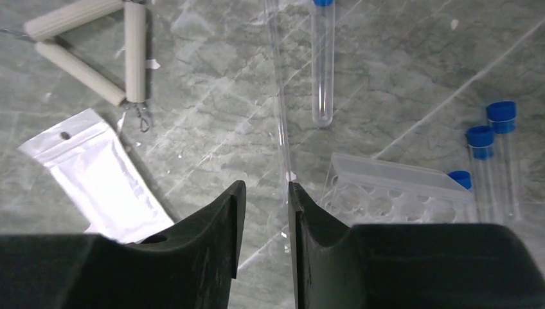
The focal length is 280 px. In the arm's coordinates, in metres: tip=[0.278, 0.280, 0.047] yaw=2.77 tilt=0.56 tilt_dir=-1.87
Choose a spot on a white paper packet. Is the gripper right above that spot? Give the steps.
White paper packet: pixel (78, 149)
Where the gripper would land: (272, 162)
Gap right in the picture ≈ -0.132 m
Gap up in the picture ≈ 0.008 m
Picture right, in the arm's axes = (cos(yaw), sin(yaw)) = (cos(2.77), sin(2.77)) = (-0.932, 0.363)
Picture up, in the arm's axes = (-sin(yaw), cos(yaw)) = (-0.363, -0.932)
Move = gap right * picture right + gap up * picture up = -0.132 * (-0.932, 0.363) + 0.008 * (-0.363, -0.932) = (0.120, -0.055) m
Target = tip + move = (0.278, 0.280) + (0.120, -0.055) = (0.398, 0.225) m
Distance to move = sqrt(0.120^2 + (-0.055)^2) = 0.132 m
Lined up (within 0.02 m)? 0.132 >= 0.02, so no
